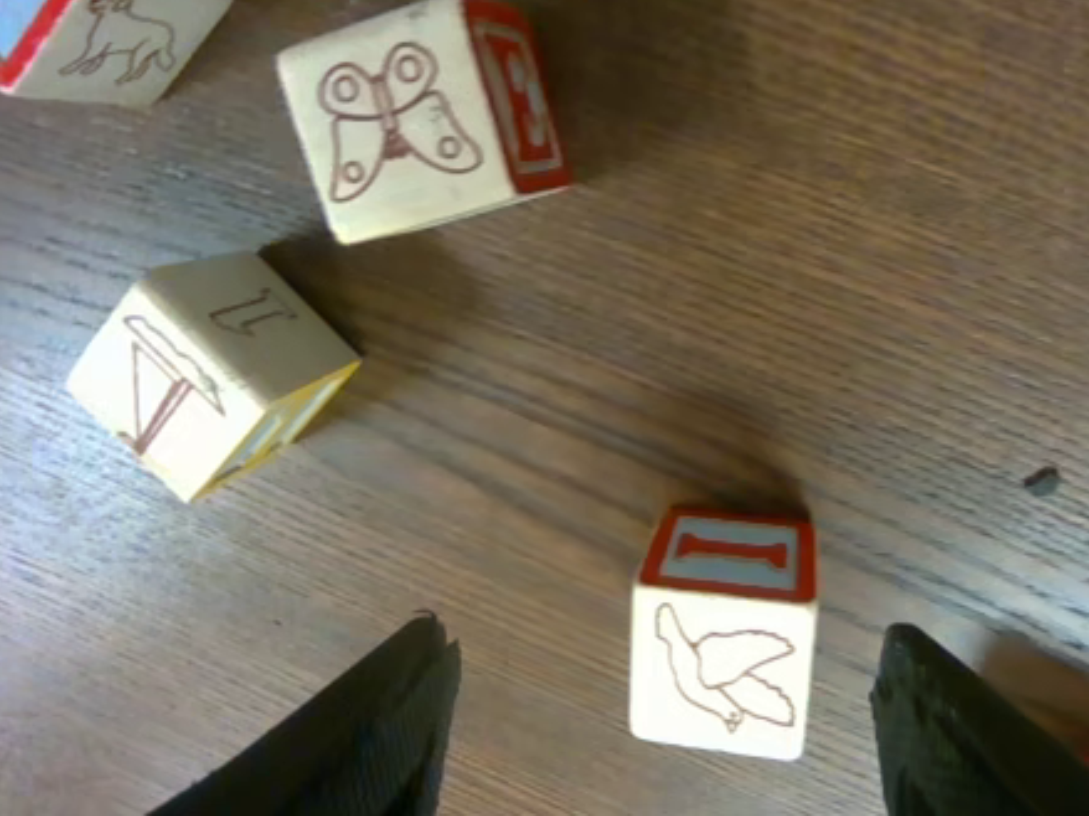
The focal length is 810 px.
Operator: Tell me if the bird block located at 725,584 is wider than 1.2 cm.
[a] Yes
[b] No
Robot: a
Operator: Depth estimate for the bird block located at 725,584, please.
[a] 87.0 cm
[b] 13.0 cm
[c] 24.5 cm
[d] 46.2 cm
Robot: b
